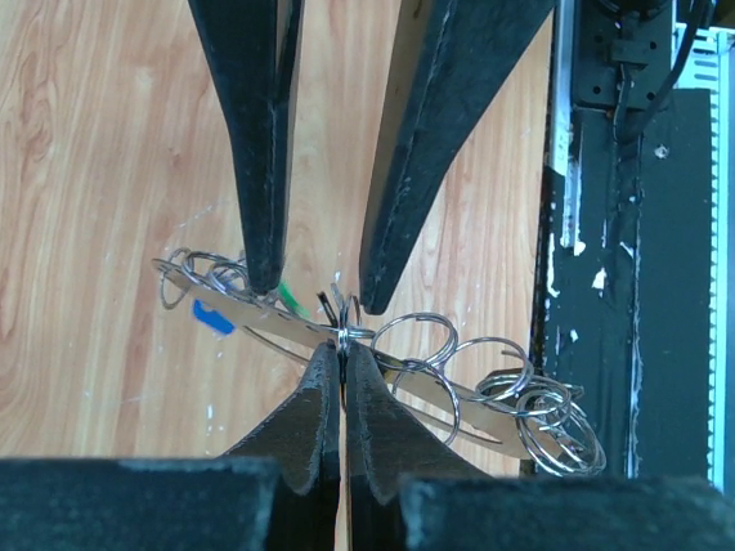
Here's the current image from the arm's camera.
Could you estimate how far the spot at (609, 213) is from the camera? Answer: Approximately 16.0 inches.
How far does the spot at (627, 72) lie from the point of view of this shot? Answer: That's 16.3 inches.
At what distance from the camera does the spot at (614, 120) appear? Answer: Maybe 16.3 inches.
